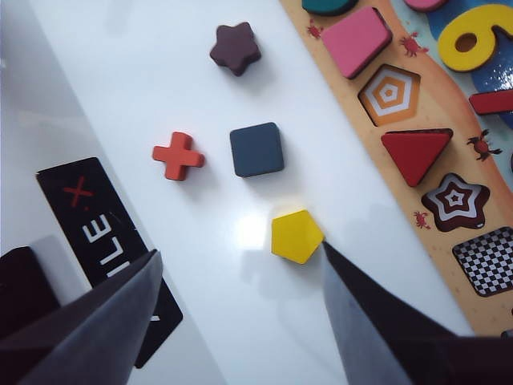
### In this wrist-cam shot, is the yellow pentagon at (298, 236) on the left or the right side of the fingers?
right

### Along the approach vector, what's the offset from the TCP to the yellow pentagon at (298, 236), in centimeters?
8.6 cm

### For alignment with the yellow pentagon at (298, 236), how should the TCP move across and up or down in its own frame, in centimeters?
right: 3.3 cm / down: 4.4 cm

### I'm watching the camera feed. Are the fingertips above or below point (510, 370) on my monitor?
above

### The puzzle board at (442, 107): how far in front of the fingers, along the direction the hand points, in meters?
0.092 m

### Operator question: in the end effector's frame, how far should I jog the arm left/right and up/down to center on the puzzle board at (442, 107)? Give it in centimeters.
right: 11.1 cm / up: 3.6 cm

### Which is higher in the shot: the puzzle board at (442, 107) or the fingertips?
the puzzle board at (442, 107)

